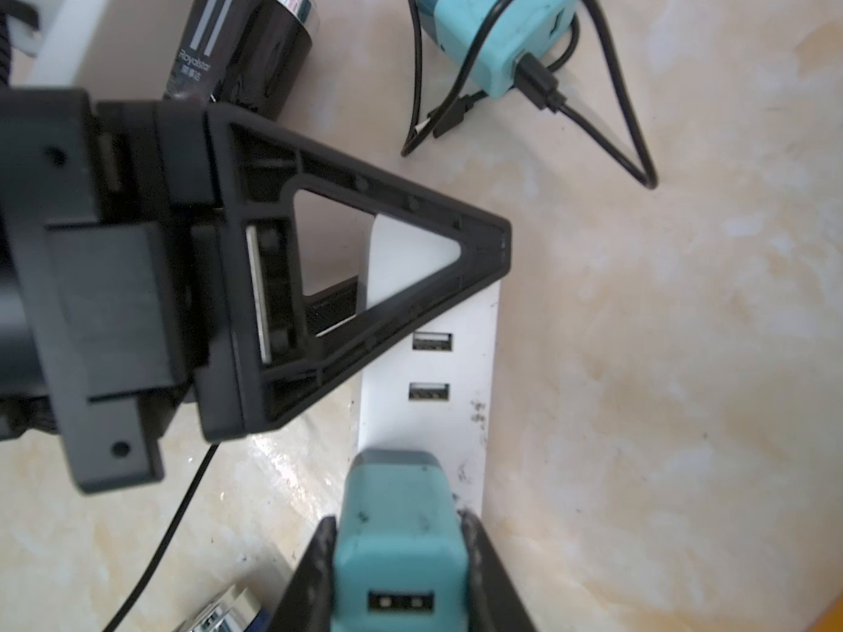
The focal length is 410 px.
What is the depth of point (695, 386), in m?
0.149
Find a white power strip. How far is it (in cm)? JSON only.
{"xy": [426, 388], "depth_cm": 12.1}
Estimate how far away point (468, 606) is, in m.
0.078
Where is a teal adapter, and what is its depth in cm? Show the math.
Position in the image: (402, 552)
Endpoints: (334, 571), (468, 571)
Size in the image = 468 - 334 = 134 px
Physical size ≈ 2.5 cm
Distance = focal length * physical size / size in the image = 410 * 2.5 / 134 = 7.6 cm
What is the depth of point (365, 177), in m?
0.097
